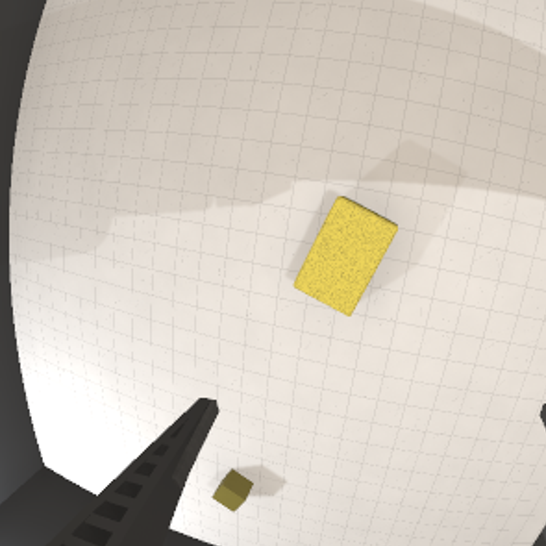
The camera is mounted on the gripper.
Looking at the spot at pixel (404, 376) and the cube at pixel (232, 491), what sits nearer the lens is the spot at pixel (404, 376).
The sponge at pixel (345, 254) is at a depth of 14.1 inches.
In this photo, of the spot at pixel (287, 321) and the spot at pixel (76, 235), the more distant one is the spot at pixel (76, 235).
In this photo, of the spot at pixel (60, 165) and the spot at pixel (461, 84), the one closer to the camera is the spot at pixel (461, 84).
The Euclidean distance from the cube at pixel (232, 491) to the sponge at pixel (345, 254) measures 13.8 inches.
The estimated depth of the spot at pixel (293, 459) from the camera is 18.5 inches.
distance from the spot at pixel (404, 376) to the spot at pixel (76, 235) is roughly 18.1 inches
